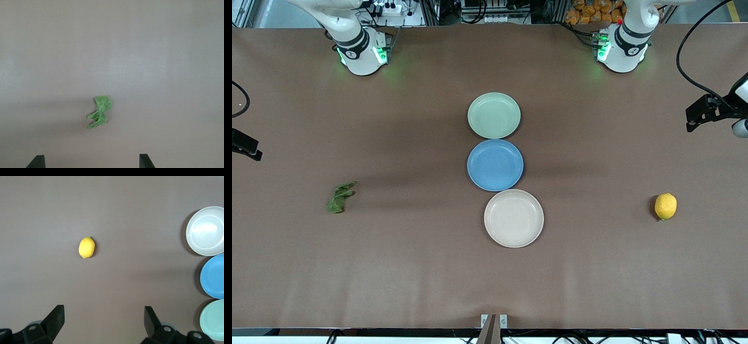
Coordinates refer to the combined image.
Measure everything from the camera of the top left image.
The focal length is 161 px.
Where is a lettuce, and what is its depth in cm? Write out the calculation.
Position in the image: (100, 112)
Edges: (93, 127), (104, 95)
Size in the image = sqrt((104 - 93)**2 + (127 - 95)**2) = 34 px
Physical size ~ 12.1 cm
Depth = focal length * physical size / size in the image = 161 * 12.1 / 34 = 57.3 cm
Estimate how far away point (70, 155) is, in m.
0.597
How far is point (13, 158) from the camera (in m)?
0.600
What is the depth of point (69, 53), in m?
0.561
